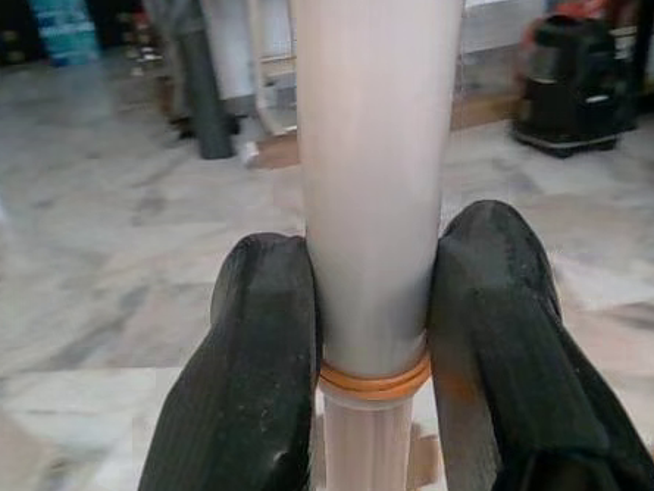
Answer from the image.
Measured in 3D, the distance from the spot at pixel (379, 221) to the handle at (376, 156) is 1 cm.
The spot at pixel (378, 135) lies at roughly 8 cm from the camera.
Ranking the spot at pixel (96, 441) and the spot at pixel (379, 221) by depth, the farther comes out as the spot at pixel (96, 441).
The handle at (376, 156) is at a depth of 8 cm.
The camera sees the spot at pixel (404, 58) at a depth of 7 cm.
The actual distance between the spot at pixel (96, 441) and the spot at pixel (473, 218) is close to 111 cm.
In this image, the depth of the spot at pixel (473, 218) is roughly 10 cm.
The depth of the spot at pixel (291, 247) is 9 cm.
